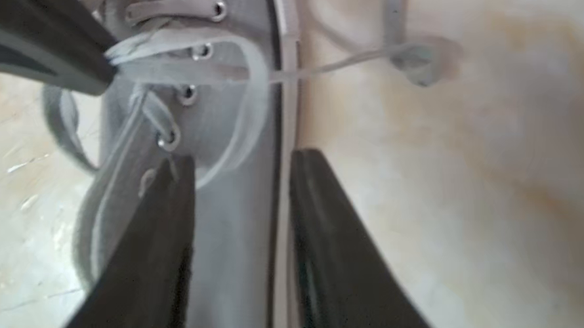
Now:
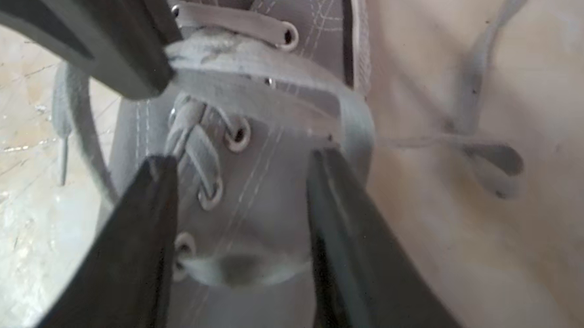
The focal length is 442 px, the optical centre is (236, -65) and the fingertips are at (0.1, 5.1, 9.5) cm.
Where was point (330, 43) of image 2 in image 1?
[254, 6]
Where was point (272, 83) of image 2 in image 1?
[191, 54]
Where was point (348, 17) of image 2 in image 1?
out of view
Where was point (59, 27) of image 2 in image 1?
[28, 61]
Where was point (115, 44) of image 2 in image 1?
[67, 61]
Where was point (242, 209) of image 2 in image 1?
[199, 144]
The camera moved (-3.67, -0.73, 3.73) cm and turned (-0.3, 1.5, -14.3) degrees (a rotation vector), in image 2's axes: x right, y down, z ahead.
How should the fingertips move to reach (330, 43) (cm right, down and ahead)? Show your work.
In image 1: (254, 6)
Lens distortion: small
Corrected for the turn = (254, 6) rotated by (0.3, -1.5, 14.3) degrees = (225, 4)
Parallax in x = 225 - 330 = -105 px
Pixels from centre = 225 - 236 = -11 px
Depth = (focal length * move right - pixels from centre * move ahead) / parallax = (442 * (-3.67) - (-11) * 3.73) / (-105) = (-1622.14 - (-41.03)) / (-105) = -1581.11 / (-105) = 15.1 cm
Right of the camera ≈ 3.2 cm
Down from the camera ≈ 3.4 cm
Offset = (right, down, depth) - fingertips = (3.2, 3.4, 15.1) - (0.1, 5.1, 9.5) = (3.1, -1.7, 5.6) cm
Would closing now pinch that exact spot? no
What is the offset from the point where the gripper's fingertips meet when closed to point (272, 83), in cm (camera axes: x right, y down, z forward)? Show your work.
In image 1: (191, 54)
Lens distortion: small
Corrected for the turn = (191, 54) rotated by (0.3, -1.5, 14.3) degrees = (152, 36)
Parallax in x = 152 - 272 = -120 px
Pixels from centre = 152 - 236 = -84 px
Depth = (focal length * move right - pixels from centre * move ahead) / parallax = (442 * (-3.67) - (-84) * 3.73) / (-120) = (-1622.14 - (-313.32)) / (-120) = -1308.82 / (-120) = 10.9 cm
Right of the camera ≈ 0.9 cm
Down from the camera ≈ 3.4 cm
Offset = (right, down, depth) - fingertips = (0.9, 3.4, 10.9) - (0.1, 5.1, 9.5) = (0.8, -1.7, 1.4) cm
Would closing now pinch that exact spot? no
